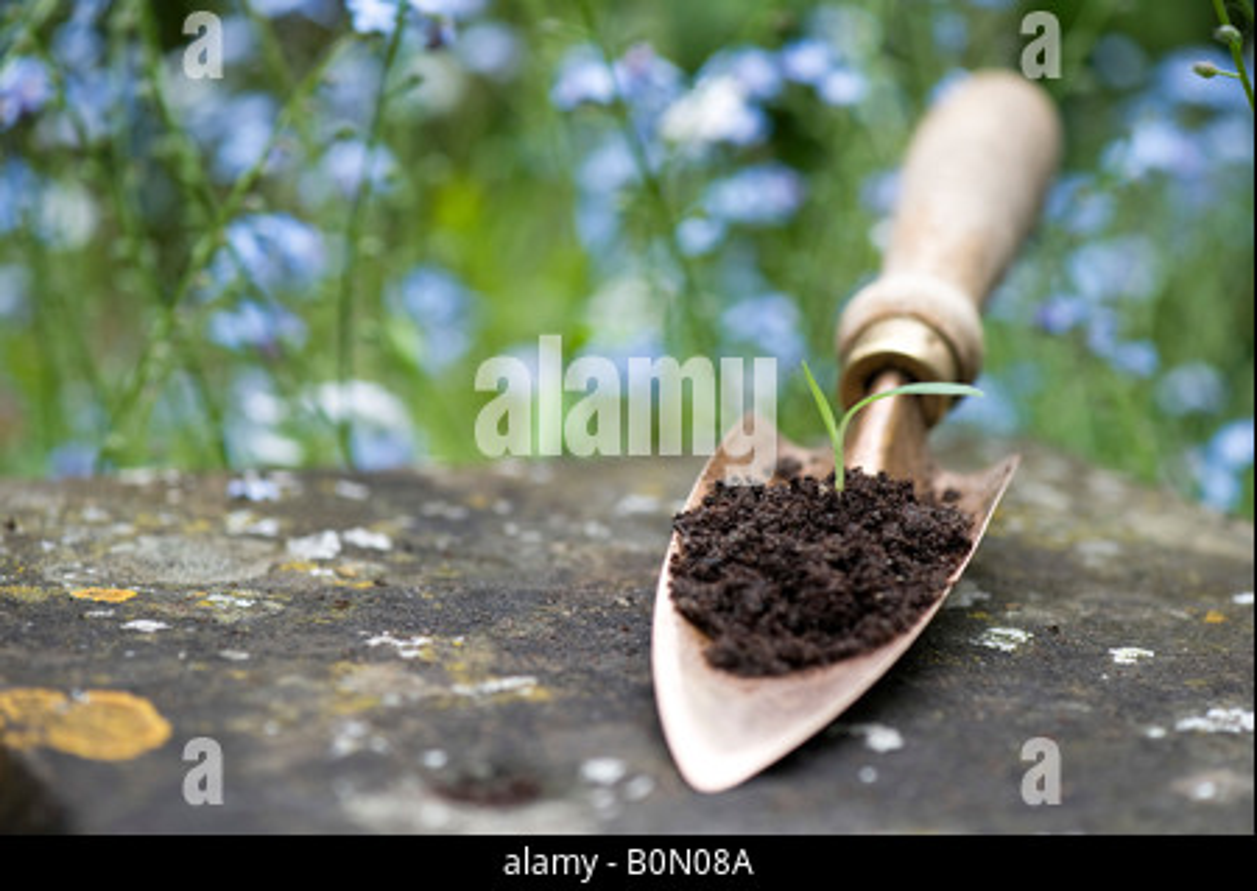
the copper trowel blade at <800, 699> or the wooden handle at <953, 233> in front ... The copper trowel blade.
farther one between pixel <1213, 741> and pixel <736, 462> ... Pixel <736, 462>.
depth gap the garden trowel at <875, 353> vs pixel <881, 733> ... 4 inches.
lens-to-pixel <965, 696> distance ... 16 inches.
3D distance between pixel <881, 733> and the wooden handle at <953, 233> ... 8 inches.
